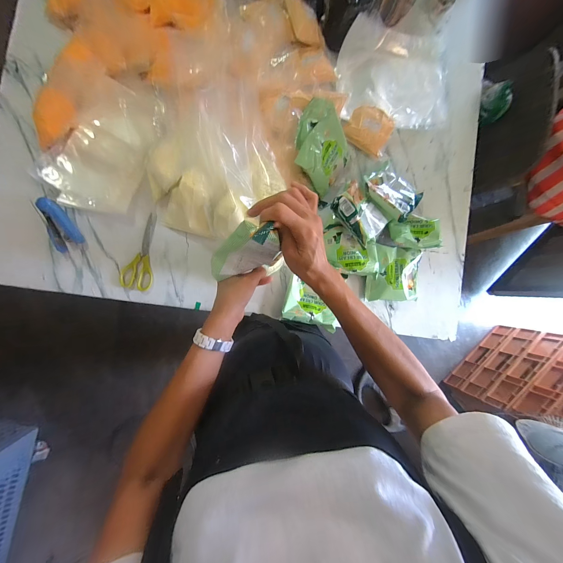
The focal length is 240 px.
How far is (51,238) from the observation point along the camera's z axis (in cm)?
55.9

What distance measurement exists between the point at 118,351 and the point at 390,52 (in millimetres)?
1606

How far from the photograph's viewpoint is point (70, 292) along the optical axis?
566 millimetres

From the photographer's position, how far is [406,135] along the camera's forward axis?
2.292 ft

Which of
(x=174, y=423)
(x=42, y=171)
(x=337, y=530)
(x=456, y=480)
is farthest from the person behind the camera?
(x=42, y=171)

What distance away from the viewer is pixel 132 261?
58.5 centimetres

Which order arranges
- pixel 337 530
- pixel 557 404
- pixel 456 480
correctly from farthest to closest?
1. pixel 557 404
2. pixel 456 480
3. pixel 337 530

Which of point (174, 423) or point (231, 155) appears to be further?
point (231, 155)

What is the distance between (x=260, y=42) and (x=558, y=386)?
1.657 metres

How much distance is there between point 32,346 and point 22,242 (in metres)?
1.178

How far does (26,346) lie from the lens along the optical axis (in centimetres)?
130.0

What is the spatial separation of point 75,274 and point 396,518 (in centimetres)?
71.3

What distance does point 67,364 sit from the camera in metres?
1.125

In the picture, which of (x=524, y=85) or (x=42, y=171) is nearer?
(x=42, y=171)

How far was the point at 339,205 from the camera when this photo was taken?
54.8cm

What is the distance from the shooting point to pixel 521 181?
4.170 ft

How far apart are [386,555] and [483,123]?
200.7 cm

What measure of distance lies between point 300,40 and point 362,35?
16.8cm

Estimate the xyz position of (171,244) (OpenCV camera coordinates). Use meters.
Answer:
(-0.269, -0.090, 0.600)

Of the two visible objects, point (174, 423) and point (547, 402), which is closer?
point (174, 423)

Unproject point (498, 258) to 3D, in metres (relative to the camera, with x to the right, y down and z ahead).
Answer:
(1.387, -0.144, 1.568)

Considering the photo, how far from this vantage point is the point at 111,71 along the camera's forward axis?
0.533 meters

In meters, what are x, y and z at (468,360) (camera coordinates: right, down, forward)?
(1.070, 0.450, 1.402)
